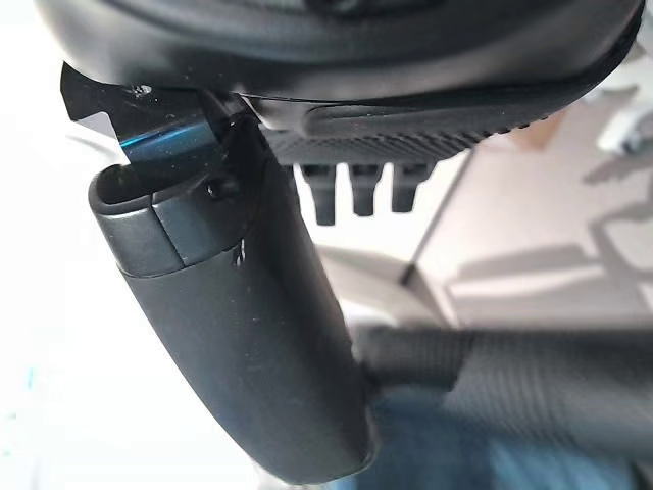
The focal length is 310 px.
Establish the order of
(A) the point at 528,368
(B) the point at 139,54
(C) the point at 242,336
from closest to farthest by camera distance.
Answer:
1. (B) the point at 139,54
2. (C) the point at 242,336
3. (A) the point at 528,368

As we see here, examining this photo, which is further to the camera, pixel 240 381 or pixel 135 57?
pixel 240 381

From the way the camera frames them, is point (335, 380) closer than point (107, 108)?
No

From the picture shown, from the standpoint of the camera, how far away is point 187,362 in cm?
7.2

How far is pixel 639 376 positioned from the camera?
0.133 metres

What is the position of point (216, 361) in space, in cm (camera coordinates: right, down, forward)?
(-2.5, 2.5, 7.1)

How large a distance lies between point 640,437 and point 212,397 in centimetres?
18.7

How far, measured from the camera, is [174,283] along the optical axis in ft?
0.203

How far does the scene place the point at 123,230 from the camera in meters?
0.057

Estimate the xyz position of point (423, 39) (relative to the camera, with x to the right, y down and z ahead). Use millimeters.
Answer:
(15, -33, 47)

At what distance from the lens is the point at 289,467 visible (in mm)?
94

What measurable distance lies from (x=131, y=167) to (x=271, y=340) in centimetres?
4.6

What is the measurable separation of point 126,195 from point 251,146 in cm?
2.6

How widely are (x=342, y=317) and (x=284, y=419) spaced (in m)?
0.031

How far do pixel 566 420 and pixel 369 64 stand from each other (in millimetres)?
187

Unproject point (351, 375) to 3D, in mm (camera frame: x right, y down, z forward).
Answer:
(8, 36, 92)

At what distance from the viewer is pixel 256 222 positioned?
61mm

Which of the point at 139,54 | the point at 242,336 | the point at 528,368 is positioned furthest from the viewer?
the point at 528,368

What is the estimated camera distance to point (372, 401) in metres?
0.127

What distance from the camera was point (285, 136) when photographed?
7.6 centimetres

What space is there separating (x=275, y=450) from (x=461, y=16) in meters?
0.106

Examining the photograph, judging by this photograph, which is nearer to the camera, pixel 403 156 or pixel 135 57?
pixel 135 57

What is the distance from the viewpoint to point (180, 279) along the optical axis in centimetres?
6.1
